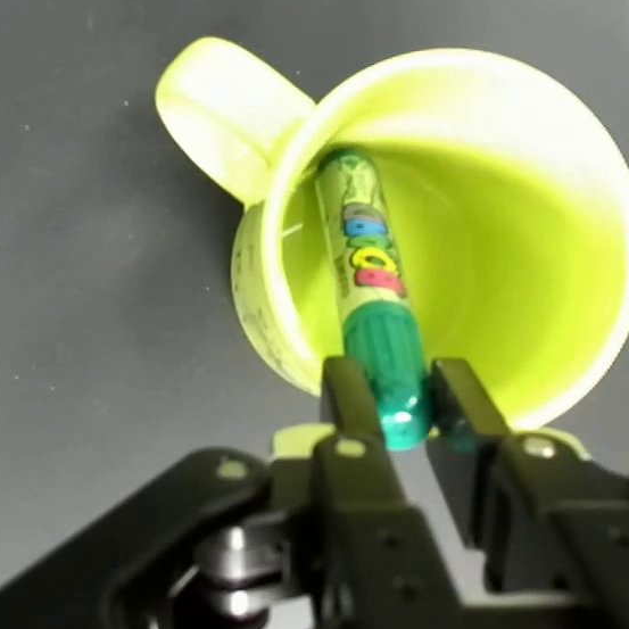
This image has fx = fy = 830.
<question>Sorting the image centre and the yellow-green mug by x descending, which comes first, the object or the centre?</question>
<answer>The object</answer>
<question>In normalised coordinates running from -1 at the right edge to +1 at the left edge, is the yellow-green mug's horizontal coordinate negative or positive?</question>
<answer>Negative</answer>
